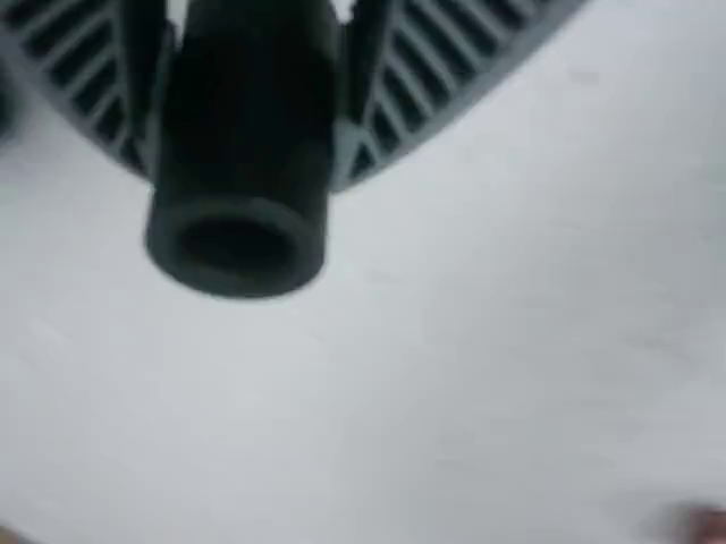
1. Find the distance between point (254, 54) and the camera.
The camera's distance to point (254, 54) comes out to 11.8 cm.
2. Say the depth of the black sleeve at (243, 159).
In camera coordinates, the black sleeve at (243, 159) has a depth of 10.8 cm.
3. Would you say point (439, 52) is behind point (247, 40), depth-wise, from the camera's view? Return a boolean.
False
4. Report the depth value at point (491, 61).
Judging by eye, point (491, 61) is 9.5 cm from the camera.
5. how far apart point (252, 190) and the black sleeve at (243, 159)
The straight-line distance between point (252, 190) and the black sleeve at (243, 159) is 0.7 cm.
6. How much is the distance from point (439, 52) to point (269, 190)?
distance from point (439, 52) to point (269, 190) is roughly 4.3 cm
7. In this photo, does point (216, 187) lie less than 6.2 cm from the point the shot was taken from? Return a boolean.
False
